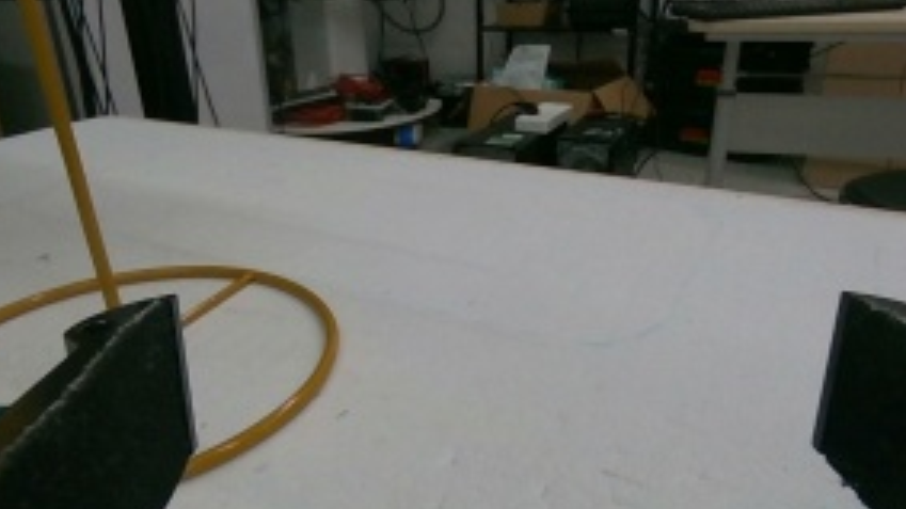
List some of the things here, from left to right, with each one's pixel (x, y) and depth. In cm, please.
white desk: [337, 129], 251.3 cm
brown cardboard box: [533, 14], 270.6 cm
brown cardboard box: [590, 84], 243.4 cm

